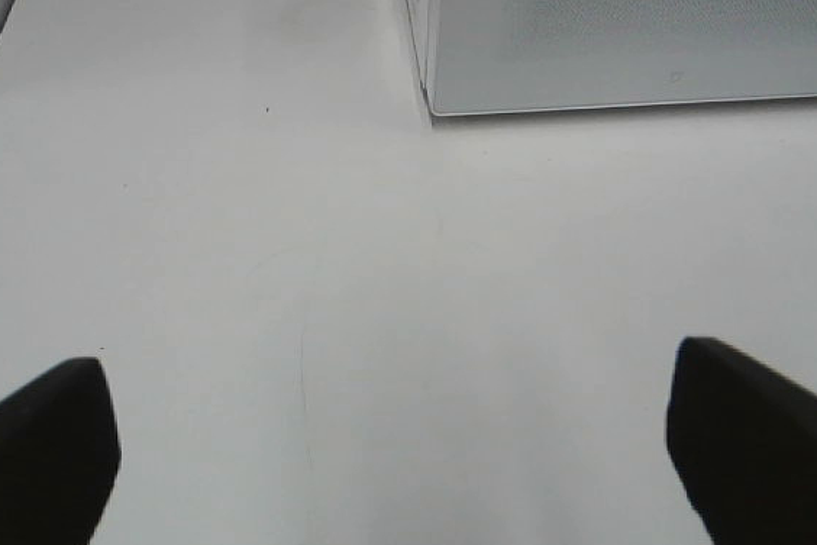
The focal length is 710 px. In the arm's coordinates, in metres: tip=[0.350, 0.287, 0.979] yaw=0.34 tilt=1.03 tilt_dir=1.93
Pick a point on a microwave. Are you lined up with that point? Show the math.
Microwave: pixel (630, 25)
Where the gripper would land if it went straight down: below the image
Error right in the image ≈ 0.153 m
Error up in the image ≈ 0.363 m
Image right, in the arm's axes = (cos(yaw), sin(yaw)) = (cos(0.34), sin(0.34)) = (0.943, 0.333)
Image up, in the arm's axes = (-sin(yaw), cos(yaw)) = (-0.333, 0.943)
Move = error right × image right + error up × image up = 0.153 × (0.943, 0.333) + 0.363 × (-0.333, 0.943) = (0.023, 0.393) m
New position = tip + move = (0.350, 0.287) + (0.023, 0.393) = (0.373, 0.680) m
Distance to move = √(0.023² + 0.393²) = 0.394 m
Lined up (within 0.02 m)? 0.394 ≥ 0.02, so no
